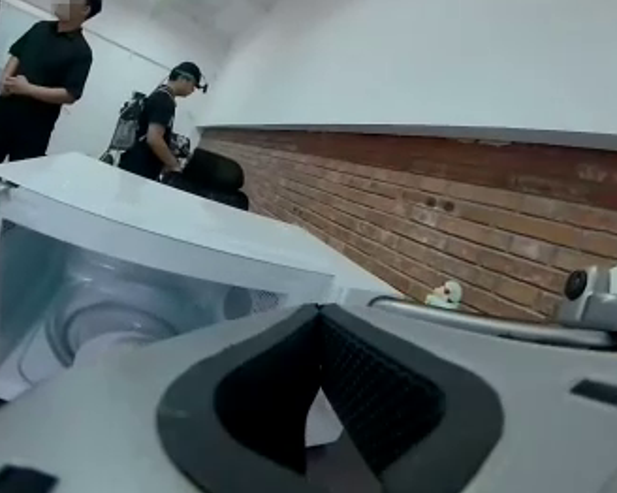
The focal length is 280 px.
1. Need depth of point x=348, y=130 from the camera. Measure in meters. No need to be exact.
1.2
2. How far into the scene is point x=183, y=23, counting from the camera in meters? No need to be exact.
3.3
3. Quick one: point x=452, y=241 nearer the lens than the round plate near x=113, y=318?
no
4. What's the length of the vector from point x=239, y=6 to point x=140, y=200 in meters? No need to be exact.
4.0
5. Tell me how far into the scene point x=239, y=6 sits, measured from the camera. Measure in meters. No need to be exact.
2.8
